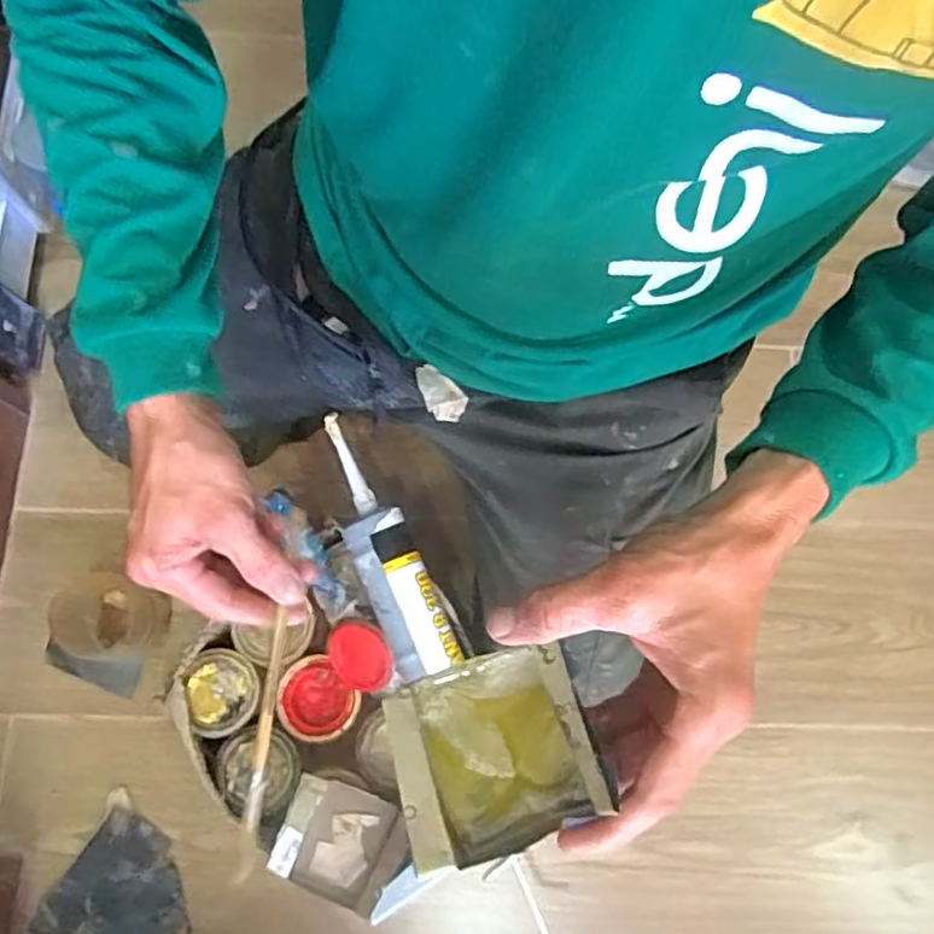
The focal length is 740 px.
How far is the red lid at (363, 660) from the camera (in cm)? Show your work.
Edge pixels: (359, 618), (359, 691)
True size ≈ 6.2 cm
Size in the image = 691 - 618 = 73 px
Depth = focal length * true size / size in the image = 740 * 6.2 / 73 = 62.8 cm
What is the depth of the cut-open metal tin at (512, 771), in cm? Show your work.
Edge pixels: (399, 800), (588, 725)
True size ≈ 8.4 cm
Size in the image = sqrt((588 - 399)^2 + (800 - 725)^2) = 203 px
Depth = focal length * true size / size in the image = 740 * 8.4 / 203 = 30.6 cm
